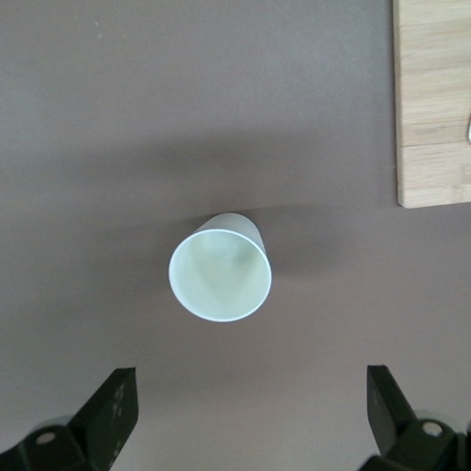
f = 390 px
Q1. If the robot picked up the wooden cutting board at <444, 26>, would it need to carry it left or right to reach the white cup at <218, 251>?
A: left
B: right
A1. A

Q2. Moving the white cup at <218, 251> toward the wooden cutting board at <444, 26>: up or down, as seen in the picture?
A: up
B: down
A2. A

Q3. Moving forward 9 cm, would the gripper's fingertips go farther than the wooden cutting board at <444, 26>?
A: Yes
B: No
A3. B

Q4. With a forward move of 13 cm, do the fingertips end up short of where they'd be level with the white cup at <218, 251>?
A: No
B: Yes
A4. B

